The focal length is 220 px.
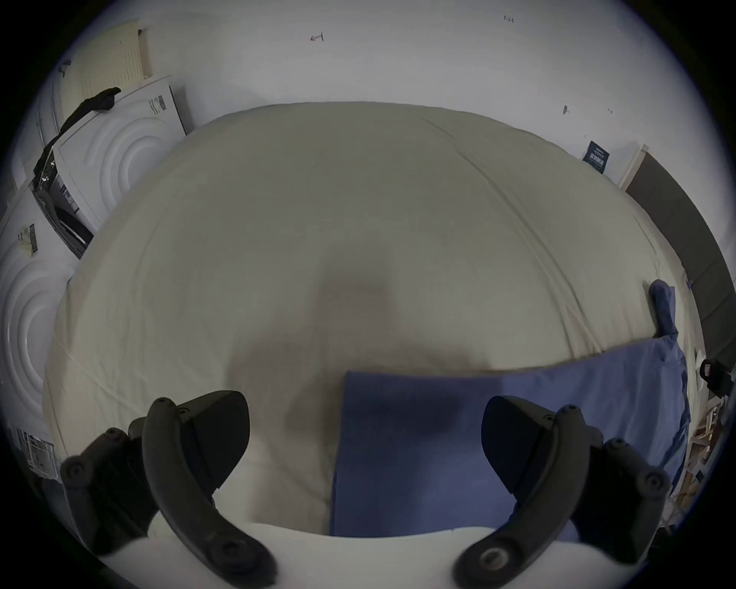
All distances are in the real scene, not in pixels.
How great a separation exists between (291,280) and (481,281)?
138mm

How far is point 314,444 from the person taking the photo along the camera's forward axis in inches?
3.78

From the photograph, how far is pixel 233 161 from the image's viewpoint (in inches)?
10.34

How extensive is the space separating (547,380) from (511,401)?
7.8cm

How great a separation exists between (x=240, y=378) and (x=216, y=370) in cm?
2.1

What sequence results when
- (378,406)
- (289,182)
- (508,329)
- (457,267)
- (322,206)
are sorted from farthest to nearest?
(289,182), (322,206), (457,267), (508,329), (378,406)

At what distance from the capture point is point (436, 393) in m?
0.110

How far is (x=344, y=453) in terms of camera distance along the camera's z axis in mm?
94

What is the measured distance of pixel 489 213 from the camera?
0.190 m

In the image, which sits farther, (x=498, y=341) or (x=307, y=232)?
(x=307, y=232)

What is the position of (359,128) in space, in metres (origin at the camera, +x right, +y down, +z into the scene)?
(-0.016, -0.297, 0.314)

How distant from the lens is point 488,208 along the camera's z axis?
0.642ft

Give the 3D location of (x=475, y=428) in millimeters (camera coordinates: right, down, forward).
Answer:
(60, 75, 98)

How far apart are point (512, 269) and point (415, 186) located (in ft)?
0.423

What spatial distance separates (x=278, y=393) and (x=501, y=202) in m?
0.278

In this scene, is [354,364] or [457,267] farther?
[457,267]

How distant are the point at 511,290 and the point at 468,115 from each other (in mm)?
682

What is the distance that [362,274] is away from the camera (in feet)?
0.491

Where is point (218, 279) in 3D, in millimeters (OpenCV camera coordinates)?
(-120, -13, 148)

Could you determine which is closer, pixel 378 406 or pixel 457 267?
pixel 378 406

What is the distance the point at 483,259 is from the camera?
6.25 inches

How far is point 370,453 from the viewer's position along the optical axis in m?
0.094

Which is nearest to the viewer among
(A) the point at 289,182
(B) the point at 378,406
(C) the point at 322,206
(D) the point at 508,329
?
(B) the point at 378,406
